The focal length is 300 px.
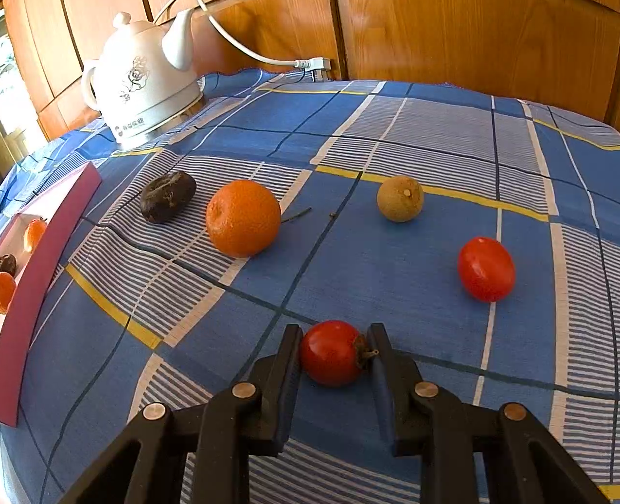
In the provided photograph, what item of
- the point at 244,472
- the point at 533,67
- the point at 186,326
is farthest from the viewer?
the point at 533,67

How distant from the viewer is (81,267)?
0.181 m

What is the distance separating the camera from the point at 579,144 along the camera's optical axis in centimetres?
18.8

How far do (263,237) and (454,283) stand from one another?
0.096 m

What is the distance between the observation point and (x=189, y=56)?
307 millimetres

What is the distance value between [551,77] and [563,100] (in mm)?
36

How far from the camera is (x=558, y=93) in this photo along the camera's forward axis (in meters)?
0.239

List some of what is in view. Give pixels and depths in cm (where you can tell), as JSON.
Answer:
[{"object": "orange", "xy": [243, 217], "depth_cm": 14.3}, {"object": "tray", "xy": [19, 303]}, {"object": "dark fruit", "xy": [168, 203], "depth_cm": 18.3}, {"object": "kettle", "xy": [146, 84], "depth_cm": 28.8}, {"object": "blue checked cloth", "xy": [583, 303], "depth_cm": 10.3}]

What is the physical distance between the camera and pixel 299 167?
0.701 feet

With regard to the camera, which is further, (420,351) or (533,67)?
(533,67)

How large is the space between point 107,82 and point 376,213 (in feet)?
1.242

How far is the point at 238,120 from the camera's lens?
0.293 meters

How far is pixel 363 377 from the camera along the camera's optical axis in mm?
109

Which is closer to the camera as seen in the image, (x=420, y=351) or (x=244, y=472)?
(x=244, y=472)

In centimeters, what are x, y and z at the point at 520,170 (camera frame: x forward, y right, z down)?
(17.5, 15.4, -6.2)

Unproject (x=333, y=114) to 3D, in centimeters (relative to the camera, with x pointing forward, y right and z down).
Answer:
(26.9, 2.1, -13.4)

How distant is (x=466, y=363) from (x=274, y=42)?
46.5 centimetres

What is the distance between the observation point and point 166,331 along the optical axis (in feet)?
0.445
